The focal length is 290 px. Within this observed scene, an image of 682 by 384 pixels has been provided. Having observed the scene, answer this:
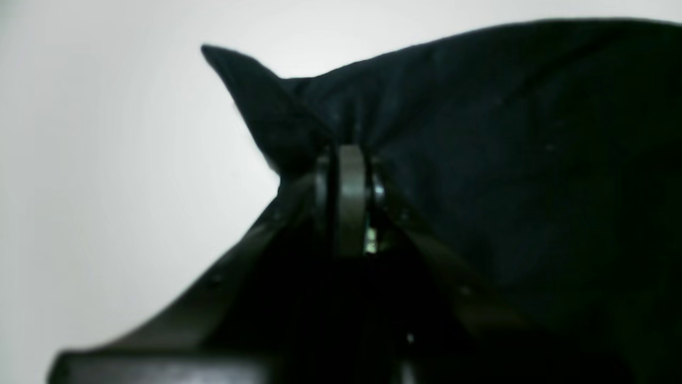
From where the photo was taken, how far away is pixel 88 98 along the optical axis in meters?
0.211

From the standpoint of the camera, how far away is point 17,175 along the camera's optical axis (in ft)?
0.676

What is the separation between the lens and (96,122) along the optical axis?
8.22 inches

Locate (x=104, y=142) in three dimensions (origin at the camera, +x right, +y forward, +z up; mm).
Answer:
(-175, 207, 38)

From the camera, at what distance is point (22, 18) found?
0.708ft

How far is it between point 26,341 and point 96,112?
0.167 metres

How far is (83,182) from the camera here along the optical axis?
0.672 ft

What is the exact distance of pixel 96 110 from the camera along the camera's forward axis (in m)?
0.210

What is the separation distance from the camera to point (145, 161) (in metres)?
0.204

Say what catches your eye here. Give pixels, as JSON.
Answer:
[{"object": "T-shirt", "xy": [506, 160]}]

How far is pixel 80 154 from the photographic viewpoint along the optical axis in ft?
0.679

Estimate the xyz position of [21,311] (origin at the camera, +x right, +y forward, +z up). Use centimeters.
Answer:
(-22.8, 19.7, -8.2)
